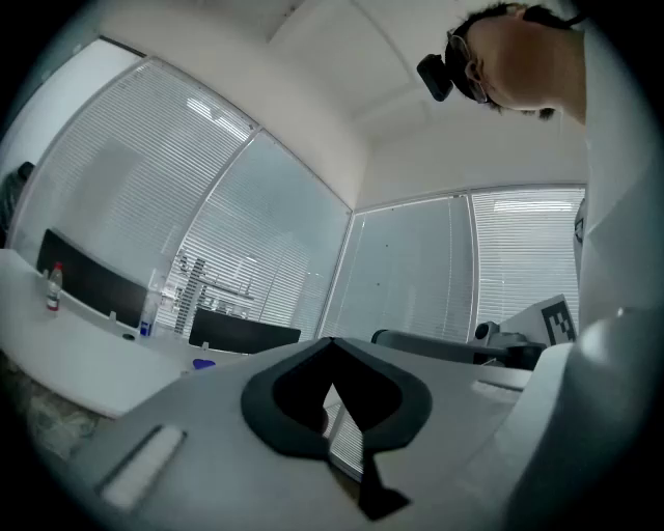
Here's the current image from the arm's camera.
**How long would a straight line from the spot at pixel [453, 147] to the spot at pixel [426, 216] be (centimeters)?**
About 91.4 centimeters

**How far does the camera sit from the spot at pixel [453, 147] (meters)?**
About 1.115 meters

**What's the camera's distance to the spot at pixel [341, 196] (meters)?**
About 1.502 meters

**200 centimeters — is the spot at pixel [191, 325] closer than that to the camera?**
Yes

